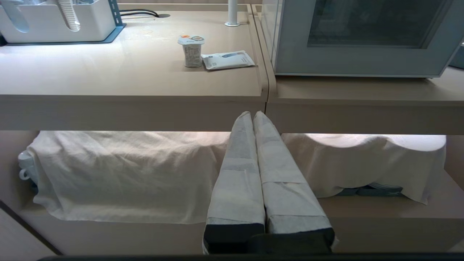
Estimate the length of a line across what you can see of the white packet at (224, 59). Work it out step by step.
True size ~ 12.1 cm
Edges: (204, 62), (250, 57)
Apparent size = sqrt((250 - 204)**2 + (62 - 57)**2) = 46 px
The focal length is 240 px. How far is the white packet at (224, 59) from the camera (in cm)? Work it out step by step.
Distance = focal length * true size / apparent size = 240 * 12.1 / 46 = 63.1 cm
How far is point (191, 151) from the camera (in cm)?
76.8
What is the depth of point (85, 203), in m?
0.833
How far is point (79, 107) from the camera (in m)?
0.500
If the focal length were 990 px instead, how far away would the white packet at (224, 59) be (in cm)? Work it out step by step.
Distance = focal length * true size / apparent size = 990 * 12.1 / 46 = 260.4 cm
